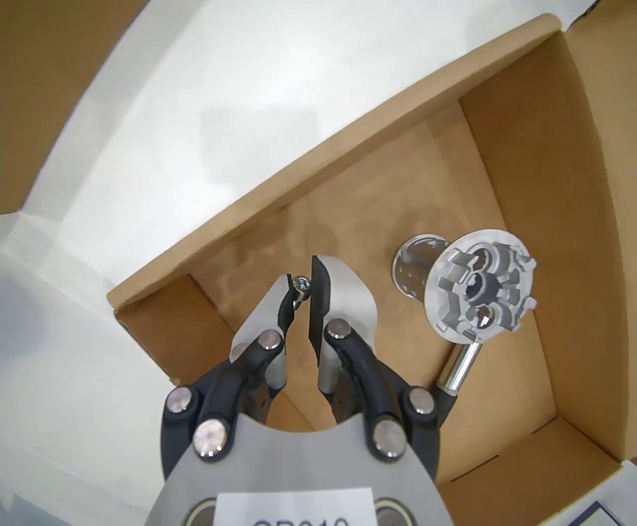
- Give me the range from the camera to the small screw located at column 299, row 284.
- The small screw located at column 299, row 284 sits about 12.3 centimeters away.
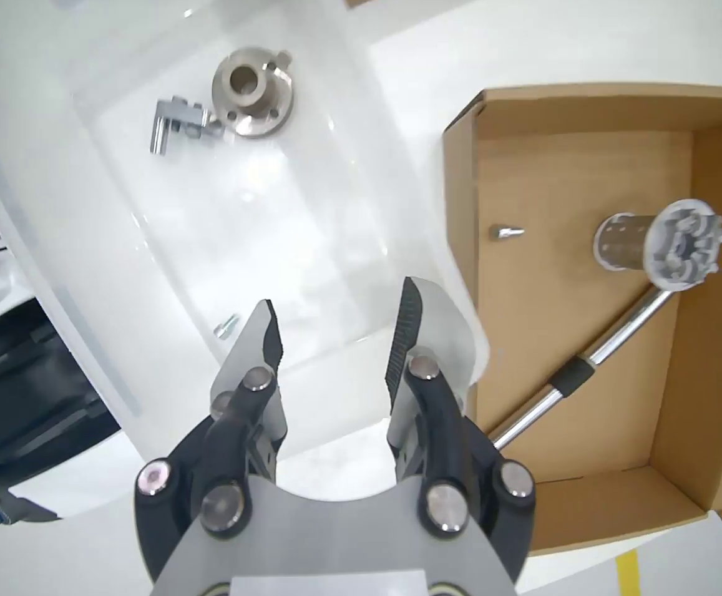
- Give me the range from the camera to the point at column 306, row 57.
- The point at column 306, row 57 sits about 20.0 centimeters away.
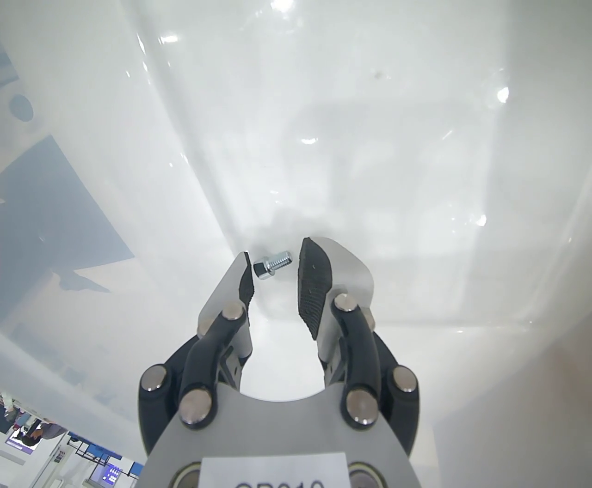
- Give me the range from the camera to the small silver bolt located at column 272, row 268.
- The small silver bolt located at column 272, row 268 sits about 14.3 centimeters away.
